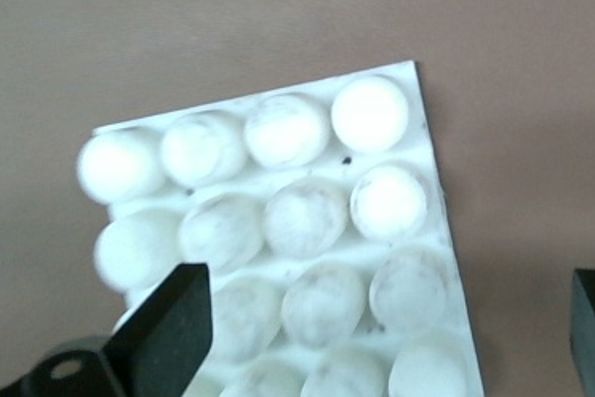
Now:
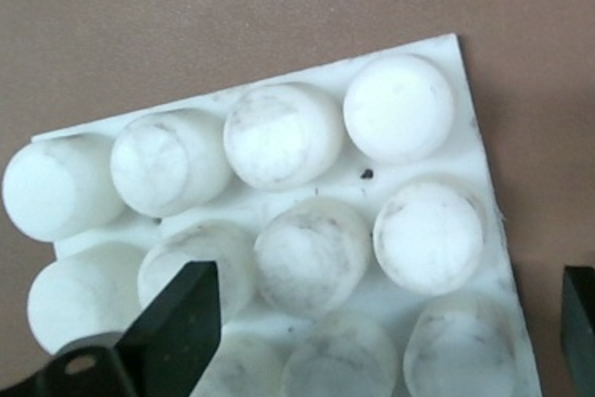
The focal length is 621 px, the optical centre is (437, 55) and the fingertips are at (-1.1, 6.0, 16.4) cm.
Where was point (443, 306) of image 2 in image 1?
[398, 253]
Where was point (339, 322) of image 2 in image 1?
[324, 265]
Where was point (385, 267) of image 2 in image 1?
[358, 224]
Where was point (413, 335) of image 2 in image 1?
[377, 273]
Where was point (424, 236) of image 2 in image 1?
[385, 203]
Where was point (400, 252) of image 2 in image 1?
[368, 214]
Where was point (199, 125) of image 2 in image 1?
[227, 122]
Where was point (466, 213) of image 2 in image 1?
[415, 188]
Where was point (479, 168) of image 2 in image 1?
[427, 158]
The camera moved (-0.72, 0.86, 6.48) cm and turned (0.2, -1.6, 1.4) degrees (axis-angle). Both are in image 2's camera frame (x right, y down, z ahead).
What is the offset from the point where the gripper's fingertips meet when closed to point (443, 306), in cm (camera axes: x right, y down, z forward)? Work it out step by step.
In image 1: (398, 253)
Lens distortion: small
Without the rotation = (398, 253) rotated by (-0.2, 1.6, -1.4) degrees = (420, 256)
Parallax in y = 256 - 306 = -50 px
Pixels from centre = 256 - 55 = 201 px
Depth = (focal length * move down - pixels from centre * move ahead) / parallax = (621 * 0.86 - 201 * 6.48) / (-50) = (534.06 - 1302.48) / (-50) = -768.42 / (-50) = 15.4 cm
Right of the camera = (x - centre x) * depth / focal length = (443 - 437) * 15.4 / 621 = 0.1 cm
Down from the camera = (y - centre y) * depth / focal length = (306 - 55) * 15.4 / 621 = 6.2 cm
Offset = (right, down, depth) - fingertips = (0.1, 6.2, 15.4) - (-1.1, 6.0, 16.4) = (1.2, 0.2, -1.0) cm
Would the fingertips close on that exact spot? yes
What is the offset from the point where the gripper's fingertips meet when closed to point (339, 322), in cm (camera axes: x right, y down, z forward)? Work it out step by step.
In image 1: (324, 265)
Lens distortion: small
Without the rotation = (324, 265) rotated by (-0.2, 1.6, -1.4) degrees = (347, 269)
Parallax in y = 269 - 322 = -53 px
Pixels from centre = 269 - 55 = 214 px
Depth = (focal length * move down - pixels from centre * move ahead) / parallax = (621 * 0.86 - 214 * 6.48) / (-53) = (534.06 - 1386.72) / (-53) = -852.66 / (-53) = 16.1 cm
Right of the camera = (x - centre x) * depth / focal length = (339 - 437) * 16.1 / 621 = -2.5 cm
Down from the camera = (y - centre y) * depth / focal length = (322 - 55) * 16.1 / 621 = 6.9 cm
Offset = (right, down, depth) - fingertips = (-2.5, 6.9, 16.1) - (-1.1, 6.0, 16.4) = (-1.4, 0.9, -0.3) cm
Would the fingertips close on that exact spot? yes
